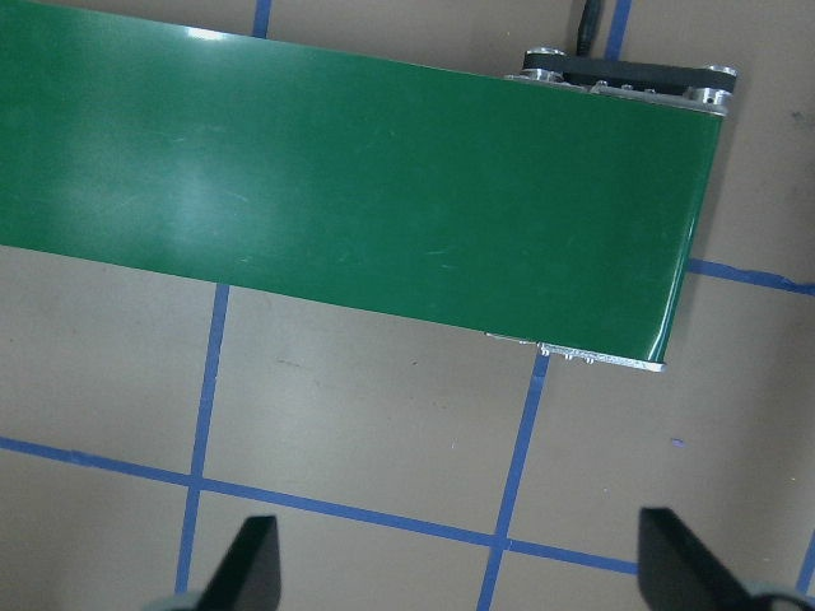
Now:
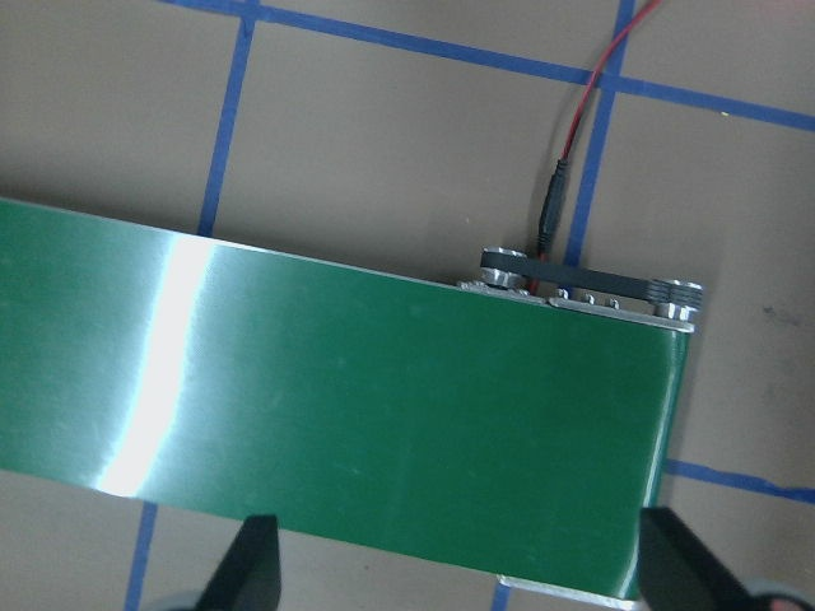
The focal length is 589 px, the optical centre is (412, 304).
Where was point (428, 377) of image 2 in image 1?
[477, 164]
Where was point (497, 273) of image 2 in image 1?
[539, 72]
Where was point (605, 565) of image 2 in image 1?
[637, 332]
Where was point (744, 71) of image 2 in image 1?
out of view
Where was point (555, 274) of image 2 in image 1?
[596, 68]
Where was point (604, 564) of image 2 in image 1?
[636, 330]
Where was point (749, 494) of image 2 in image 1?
[767, 291]
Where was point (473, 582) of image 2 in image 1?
[511, 374]
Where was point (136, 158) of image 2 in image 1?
out of view
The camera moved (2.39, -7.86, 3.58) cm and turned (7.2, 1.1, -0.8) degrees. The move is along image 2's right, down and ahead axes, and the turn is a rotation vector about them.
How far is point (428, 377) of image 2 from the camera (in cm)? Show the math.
Same point in image 1: (477, 164)
Lens distortion: small
With the camera's turn undone = (477, 164) rotated by (-7.2, -1.1, 0.8) degrees = (466, 241)
Parallax in y = 241 − 377 = -136 px
Pixels from centre = 241 − 304 = -63 px
Depth = (focal length × move down − pixels from centre × move ahead) / parallax = (589 × (-7.86) − (-63) × 3.58) / (-136) = (-4629.54 − (-225.54)) / (-136) = -4404 / (-136) = 32.4 cm
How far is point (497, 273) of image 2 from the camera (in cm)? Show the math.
Same point in image 1: (539, 72)
Lens distortion: small
With the camera's turn undone = (539, 72) rotated by (-7.2, -1.1, 0.8) degrees = (525, 156)
Parallax in y = 156 − 273 = -117 px
Pixels from centre = 156 − 304 = -148 px
Depth = (focal length × move down − pixels from centre × move ahead) / parallax = (589 × (-7.86) − (-148) × 3.58) / (-117) = (-4629.54 − (-529.84)) / (-117) = -4099.7 / (-117) = 35.0 cm
